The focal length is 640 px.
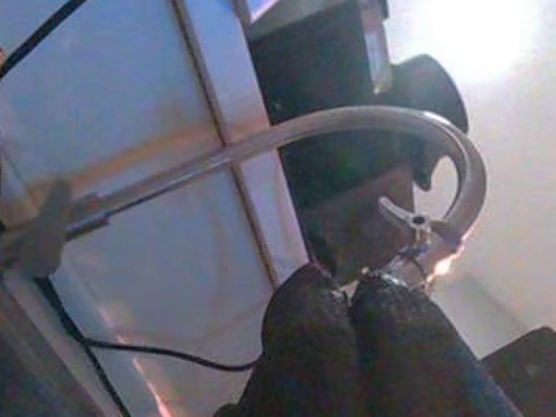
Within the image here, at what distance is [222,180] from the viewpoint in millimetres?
534

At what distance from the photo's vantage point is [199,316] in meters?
0.61

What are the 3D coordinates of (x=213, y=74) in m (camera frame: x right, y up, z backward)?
(-0.049, 0.099, -0.472)

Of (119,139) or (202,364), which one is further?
(202,364)

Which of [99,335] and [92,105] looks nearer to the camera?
[92,105]

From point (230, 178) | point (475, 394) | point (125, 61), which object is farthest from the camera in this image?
point (230, 178)

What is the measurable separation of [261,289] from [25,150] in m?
0.26

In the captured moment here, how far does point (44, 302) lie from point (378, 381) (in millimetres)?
467

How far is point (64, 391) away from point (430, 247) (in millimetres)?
287

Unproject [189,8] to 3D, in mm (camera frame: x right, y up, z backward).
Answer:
(-62, 138, -443)

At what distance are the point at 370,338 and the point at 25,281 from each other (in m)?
0.44

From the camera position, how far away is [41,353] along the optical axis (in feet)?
1.45

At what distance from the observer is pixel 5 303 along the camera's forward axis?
0.42 metres

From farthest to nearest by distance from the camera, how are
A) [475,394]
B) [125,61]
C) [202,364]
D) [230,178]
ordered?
[202,364]
[230,178]
[125,61]
[475,394]

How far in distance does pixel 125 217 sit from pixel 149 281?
72mm

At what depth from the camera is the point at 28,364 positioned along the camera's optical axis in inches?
16.92

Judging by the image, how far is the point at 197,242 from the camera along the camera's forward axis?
562mm

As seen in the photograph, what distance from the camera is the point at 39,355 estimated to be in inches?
17.28

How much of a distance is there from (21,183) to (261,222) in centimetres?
20.2

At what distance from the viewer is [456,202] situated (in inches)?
14.42

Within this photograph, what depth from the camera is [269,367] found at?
0.235 feet

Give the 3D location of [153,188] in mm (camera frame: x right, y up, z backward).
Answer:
(-90, 14, -456)

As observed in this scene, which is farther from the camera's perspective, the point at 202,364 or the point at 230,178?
the point at 202,364
